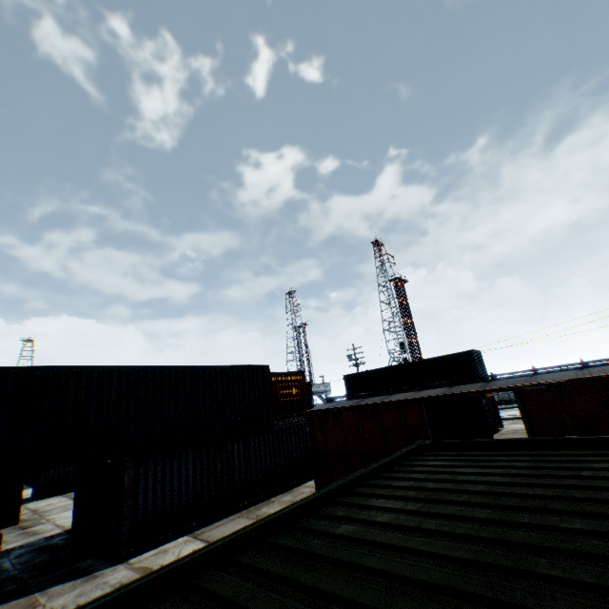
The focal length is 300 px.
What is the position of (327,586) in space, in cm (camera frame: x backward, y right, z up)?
(-162, 12, -150)

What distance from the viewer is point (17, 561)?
34.8 feet

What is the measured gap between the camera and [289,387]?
20297 millimetres

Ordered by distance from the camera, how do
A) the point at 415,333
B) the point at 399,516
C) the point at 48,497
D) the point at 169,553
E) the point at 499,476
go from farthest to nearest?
the point at 415,333 → the point at 48,497 → the point at 169,553 → the point at 499,476 → the point at 399,516

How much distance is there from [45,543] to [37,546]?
238mm

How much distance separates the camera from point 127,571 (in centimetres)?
871

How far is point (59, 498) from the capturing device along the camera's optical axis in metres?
20.9

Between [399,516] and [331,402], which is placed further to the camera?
[331,402]

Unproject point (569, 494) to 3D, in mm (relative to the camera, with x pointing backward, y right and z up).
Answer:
(-2346, 2041, -1462)

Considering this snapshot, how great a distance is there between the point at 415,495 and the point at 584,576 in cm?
150

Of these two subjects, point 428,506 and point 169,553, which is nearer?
point 428,506

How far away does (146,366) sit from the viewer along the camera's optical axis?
455 inches

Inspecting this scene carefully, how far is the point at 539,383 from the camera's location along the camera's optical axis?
26.3 feet

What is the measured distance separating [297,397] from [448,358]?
12812 millimetres

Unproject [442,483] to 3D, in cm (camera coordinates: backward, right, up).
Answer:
(-302, 137, -178)

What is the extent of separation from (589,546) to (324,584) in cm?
145

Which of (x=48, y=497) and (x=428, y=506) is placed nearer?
(x=428, y=506)

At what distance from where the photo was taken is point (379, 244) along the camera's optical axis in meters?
66.4

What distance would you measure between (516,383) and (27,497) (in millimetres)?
33004

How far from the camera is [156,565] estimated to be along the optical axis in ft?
28.9

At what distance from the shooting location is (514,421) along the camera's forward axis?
1019 inches

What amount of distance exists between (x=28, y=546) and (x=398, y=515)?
1697 cm

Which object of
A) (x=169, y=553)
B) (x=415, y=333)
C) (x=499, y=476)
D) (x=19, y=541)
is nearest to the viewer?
(x=499, y=476)
